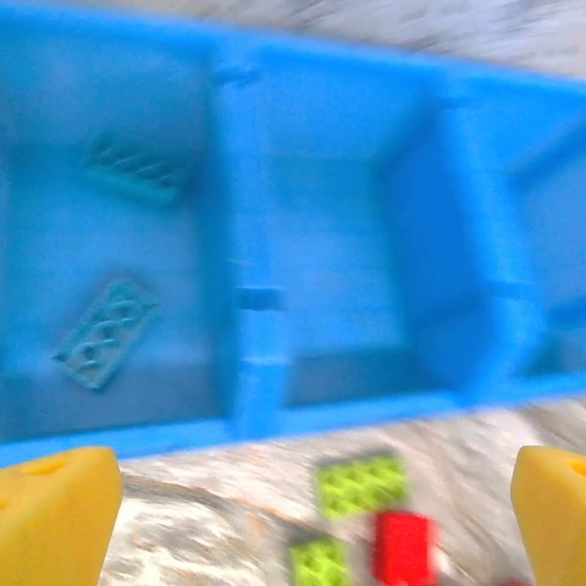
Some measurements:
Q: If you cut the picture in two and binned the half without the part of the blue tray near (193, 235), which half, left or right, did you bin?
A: right
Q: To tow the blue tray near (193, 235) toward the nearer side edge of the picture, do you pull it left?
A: yes
